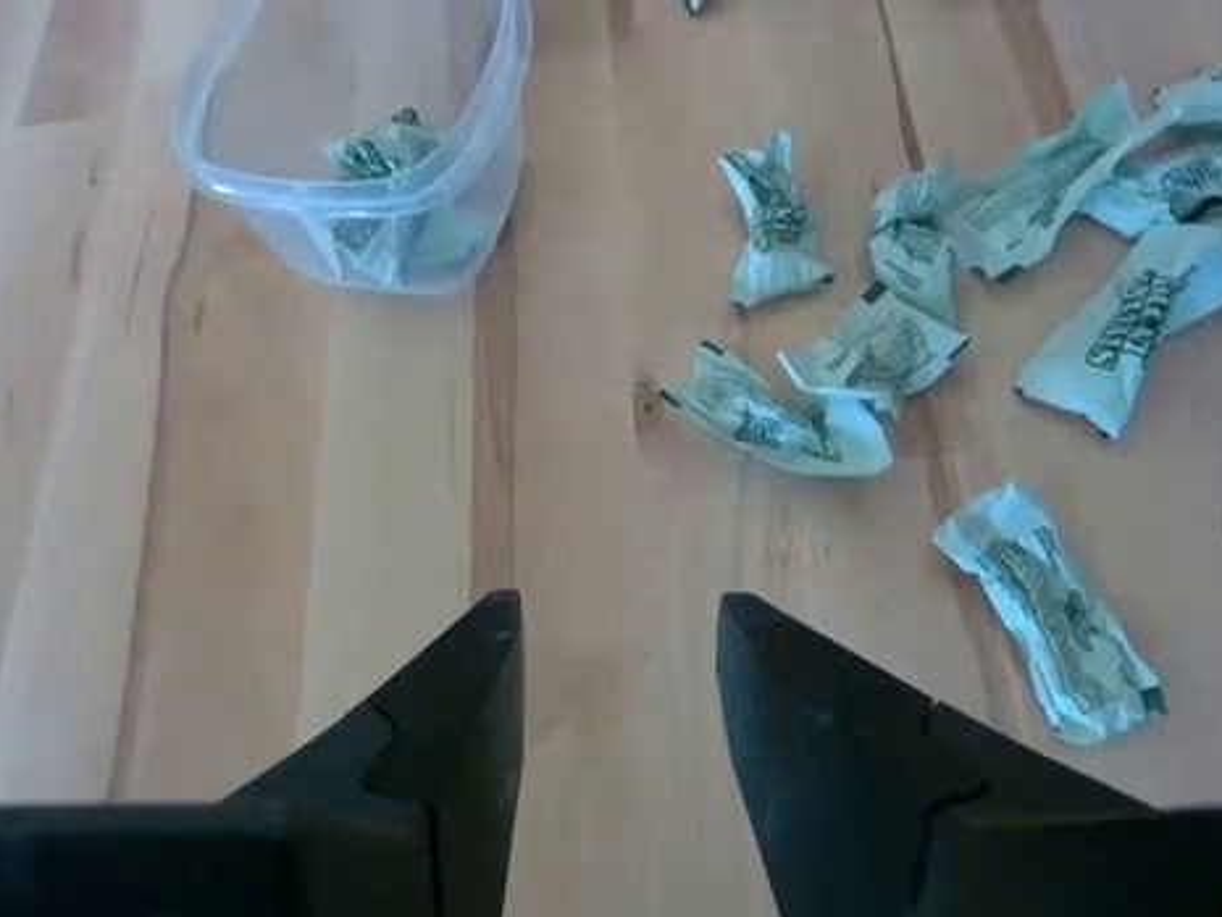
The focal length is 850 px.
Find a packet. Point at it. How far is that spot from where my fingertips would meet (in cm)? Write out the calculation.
Where the fingertips would meet: pixel (625, 630), depth: about 11.0 cm
Packet: pixel (1097, 684), depth: about 17.9 cm
Ahead = object depth - fingertip depth = 17.9 - 11.0 = 6.9 cm
Right of the fingertips: about 10.7 cm
Down from the fingertips: about 2.4 cm
Straight-line distance = sqrt(ahead^2 + right^2 + down^2) = sqrt(6.9^2 + 10.7^2 + 2.4^2) = 13.0 cm
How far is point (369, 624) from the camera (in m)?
0.216
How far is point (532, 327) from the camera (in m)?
0.241
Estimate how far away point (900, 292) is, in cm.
22.1
